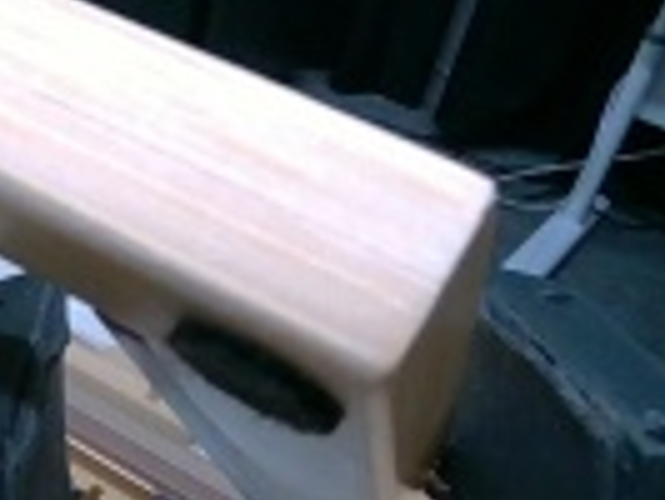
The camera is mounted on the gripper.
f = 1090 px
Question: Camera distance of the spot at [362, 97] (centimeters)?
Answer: 226.3 cm.

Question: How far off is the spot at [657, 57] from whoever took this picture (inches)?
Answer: 72.7 in.

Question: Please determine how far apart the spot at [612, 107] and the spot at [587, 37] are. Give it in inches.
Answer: 11.4 in.

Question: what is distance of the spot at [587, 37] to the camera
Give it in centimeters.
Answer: 215.9 cm.

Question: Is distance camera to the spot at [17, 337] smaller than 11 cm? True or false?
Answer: True.

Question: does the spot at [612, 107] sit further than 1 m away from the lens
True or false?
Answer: True.

